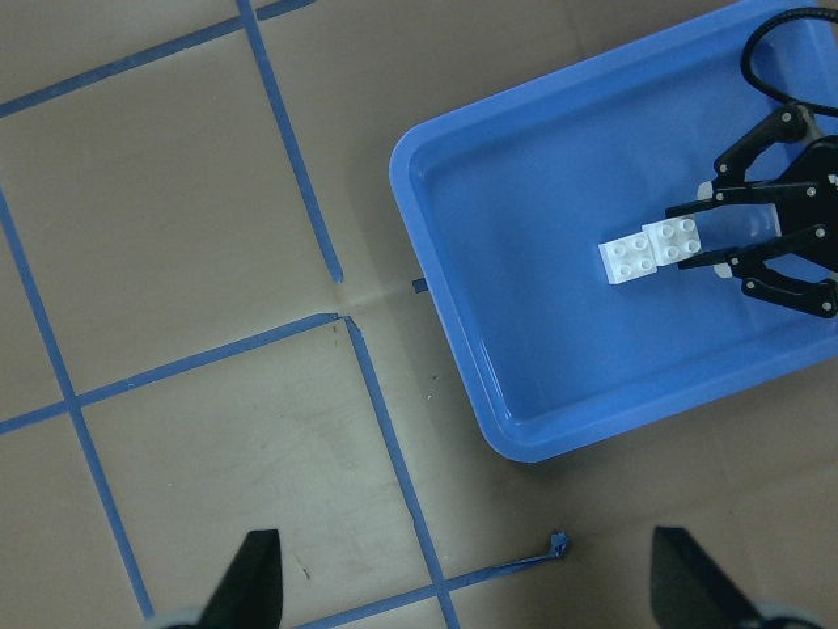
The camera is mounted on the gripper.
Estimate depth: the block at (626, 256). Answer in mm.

Roughly 456 mm

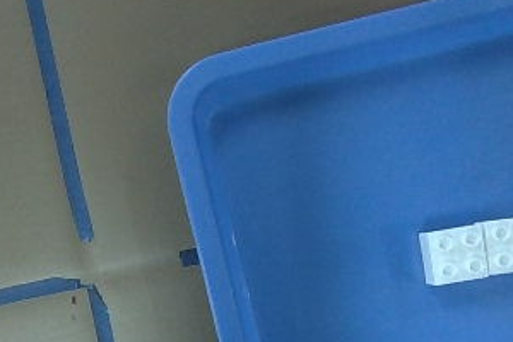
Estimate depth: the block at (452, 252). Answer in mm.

Roughly 472 mm

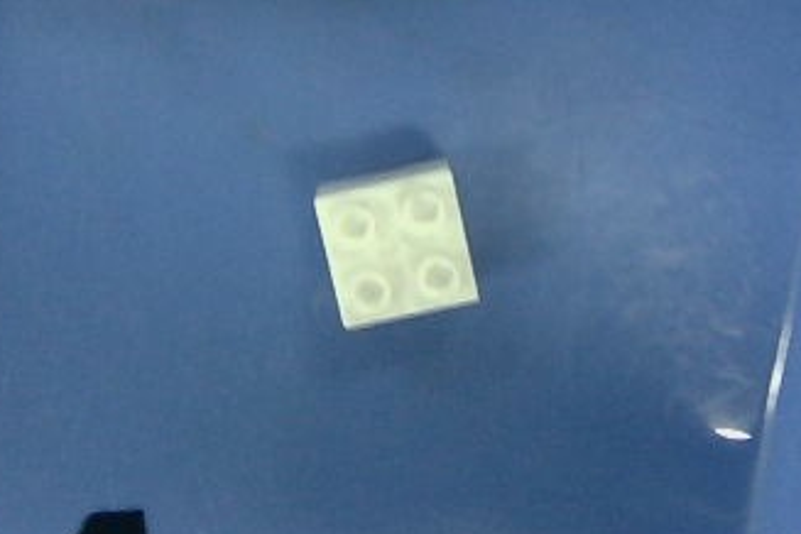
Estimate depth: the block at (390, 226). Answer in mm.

Roughly 256 mm

